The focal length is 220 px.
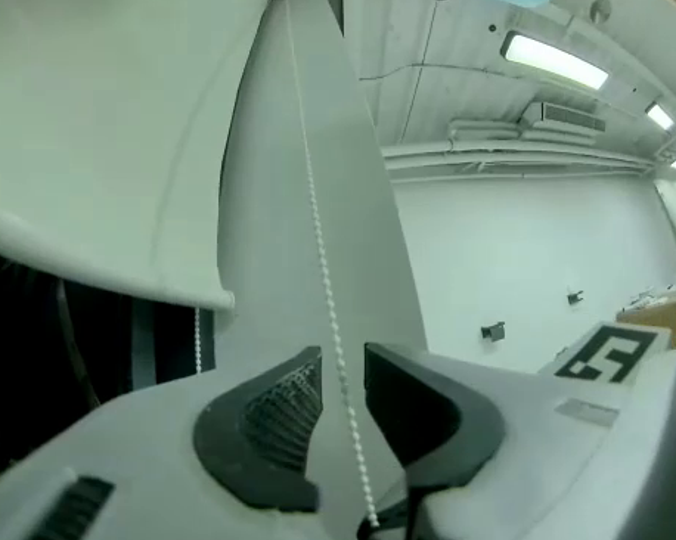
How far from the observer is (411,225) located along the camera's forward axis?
186.5 cm

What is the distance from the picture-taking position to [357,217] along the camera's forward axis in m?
0.25

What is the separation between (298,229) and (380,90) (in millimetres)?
1681

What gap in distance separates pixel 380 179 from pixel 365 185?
2.2cm

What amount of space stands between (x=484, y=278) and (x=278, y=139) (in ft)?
6.56

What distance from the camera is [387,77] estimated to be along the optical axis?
1.20 metres

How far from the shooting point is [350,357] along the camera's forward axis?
0.719ft

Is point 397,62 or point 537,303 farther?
point 537,303

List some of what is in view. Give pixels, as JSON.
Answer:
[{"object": "chain", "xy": [338, 366]}]

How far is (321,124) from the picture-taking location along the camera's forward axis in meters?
0.29

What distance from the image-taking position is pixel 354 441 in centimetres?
19.7

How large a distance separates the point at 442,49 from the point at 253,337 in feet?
6.08

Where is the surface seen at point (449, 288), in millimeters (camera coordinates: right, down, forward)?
(913, 166, 1735)

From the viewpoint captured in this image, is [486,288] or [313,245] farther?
[486,288]

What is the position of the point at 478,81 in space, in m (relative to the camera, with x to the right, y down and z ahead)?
(1.112, -1.415, 1.186)

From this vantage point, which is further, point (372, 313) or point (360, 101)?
point (360, 101)

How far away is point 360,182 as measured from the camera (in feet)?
0.87

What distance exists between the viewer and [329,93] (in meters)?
0.31
